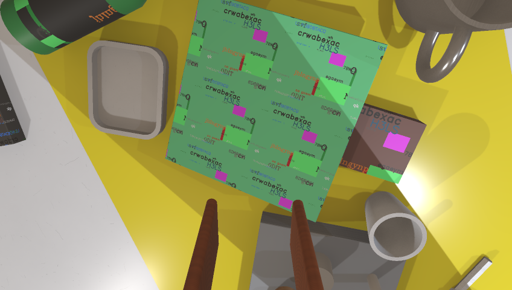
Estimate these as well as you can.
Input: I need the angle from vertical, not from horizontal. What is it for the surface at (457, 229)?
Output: 90°.
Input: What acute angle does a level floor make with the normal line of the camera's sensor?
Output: 71°.
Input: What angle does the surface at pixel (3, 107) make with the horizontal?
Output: 90°.
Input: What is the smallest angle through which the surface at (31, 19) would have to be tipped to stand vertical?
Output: 79°.
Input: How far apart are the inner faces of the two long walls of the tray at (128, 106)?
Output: 6 centimeters.
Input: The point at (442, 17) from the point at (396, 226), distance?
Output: 18 centimeters.
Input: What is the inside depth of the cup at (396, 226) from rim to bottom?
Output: 5 centimeters.
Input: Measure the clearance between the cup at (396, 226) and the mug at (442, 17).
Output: 10 centimeters.
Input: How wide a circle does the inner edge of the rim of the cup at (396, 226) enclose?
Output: 4 centimeters.
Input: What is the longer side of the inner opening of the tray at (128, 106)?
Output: 8 centimeters.
